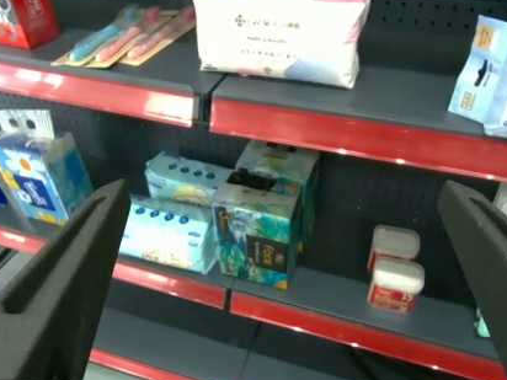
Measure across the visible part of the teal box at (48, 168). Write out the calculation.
True size ~ 15.1 cm
Opposite edges: (11, 189), (79, 152)
Apparent size = sqrt((79 - 11)**2 + (189 - 152)**2) = 77 px
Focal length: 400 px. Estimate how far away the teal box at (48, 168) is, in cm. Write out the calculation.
Depth = focal length * true size / apparent size = 400 * 15.1 / 77 = 78.4 cm
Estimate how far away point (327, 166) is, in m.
0.783
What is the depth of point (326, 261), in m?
0.783
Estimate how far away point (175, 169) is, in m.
0.819
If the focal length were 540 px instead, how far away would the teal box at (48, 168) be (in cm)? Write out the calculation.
Depth = focal length * true size / apparent size = 540 * 15.1 / 77 = 105.9 cm
